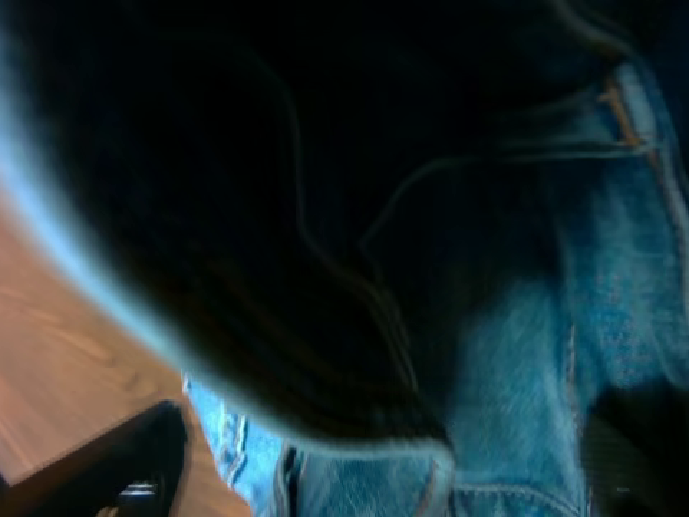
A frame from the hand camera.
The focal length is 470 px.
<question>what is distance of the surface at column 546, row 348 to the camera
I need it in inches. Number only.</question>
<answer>5.1</answer>
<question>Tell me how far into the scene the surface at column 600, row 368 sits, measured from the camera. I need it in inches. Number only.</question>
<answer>4.7</answer>
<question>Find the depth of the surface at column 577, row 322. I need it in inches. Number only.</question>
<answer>4.9</answer>
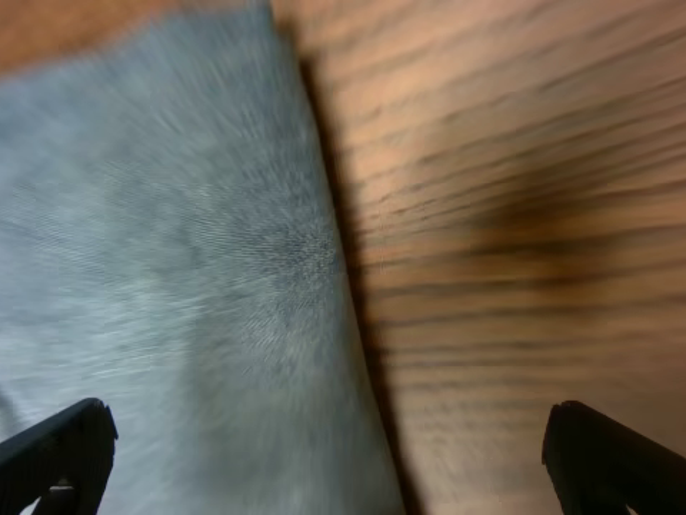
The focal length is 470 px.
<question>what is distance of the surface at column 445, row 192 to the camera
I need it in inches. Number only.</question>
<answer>5.0</answer>
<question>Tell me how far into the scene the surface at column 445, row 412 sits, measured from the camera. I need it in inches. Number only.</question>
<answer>5.5</answer>
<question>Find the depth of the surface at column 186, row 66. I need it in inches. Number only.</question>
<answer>5.3</answer>
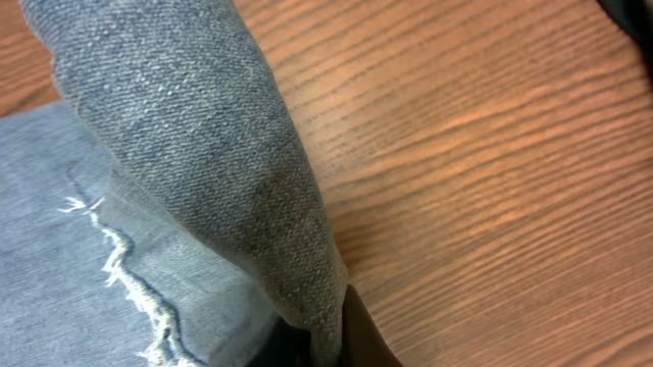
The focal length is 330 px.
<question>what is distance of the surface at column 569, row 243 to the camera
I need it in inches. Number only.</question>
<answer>8.0</answer>
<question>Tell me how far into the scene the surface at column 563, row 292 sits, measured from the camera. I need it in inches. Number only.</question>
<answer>8.0</answer>
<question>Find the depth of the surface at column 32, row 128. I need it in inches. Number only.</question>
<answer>7.4</answer>
